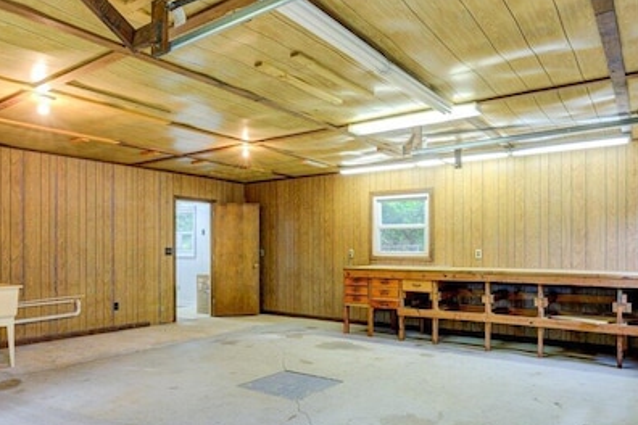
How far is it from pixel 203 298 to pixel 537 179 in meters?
5.95

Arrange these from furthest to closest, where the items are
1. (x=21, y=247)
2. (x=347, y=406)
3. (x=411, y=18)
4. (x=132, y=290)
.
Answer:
(x=132, y=290) → (x=21, y=247) → (x=347, y=406) → (x=411, y=18)

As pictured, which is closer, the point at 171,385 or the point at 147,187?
the point at 171,385

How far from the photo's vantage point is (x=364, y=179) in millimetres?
7708

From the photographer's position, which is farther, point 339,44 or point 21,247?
point 21,247

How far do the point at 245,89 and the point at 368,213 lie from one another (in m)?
4.12

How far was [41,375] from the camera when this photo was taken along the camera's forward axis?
426 centimetres

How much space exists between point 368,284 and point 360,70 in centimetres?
361

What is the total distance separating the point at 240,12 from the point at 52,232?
5.11 m

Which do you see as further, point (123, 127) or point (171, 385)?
point (123, 127)

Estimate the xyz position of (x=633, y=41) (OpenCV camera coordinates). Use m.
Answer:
(1.94, -1.04, 3.07)

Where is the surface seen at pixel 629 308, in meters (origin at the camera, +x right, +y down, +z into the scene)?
(3.10, 0.97, 4.77)

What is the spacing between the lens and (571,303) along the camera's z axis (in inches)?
227

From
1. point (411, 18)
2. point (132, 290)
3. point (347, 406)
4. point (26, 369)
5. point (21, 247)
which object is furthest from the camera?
point (132, 290)

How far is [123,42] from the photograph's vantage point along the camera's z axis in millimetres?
2725

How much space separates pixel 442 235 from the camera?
6.86m

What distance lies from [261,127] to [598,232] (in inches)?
165

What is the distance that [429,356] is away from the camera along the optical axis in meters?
5.20

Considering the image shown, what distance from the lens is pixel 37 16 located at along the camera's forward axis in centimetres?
264

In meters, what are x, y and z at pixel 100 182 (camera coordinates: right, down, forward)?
(-3.17, -0.42, 6.77)

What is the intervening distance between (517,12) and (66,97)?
3485 mm

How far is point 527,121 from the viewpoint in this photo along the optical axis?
498cm

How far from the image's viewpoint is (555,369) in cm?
468
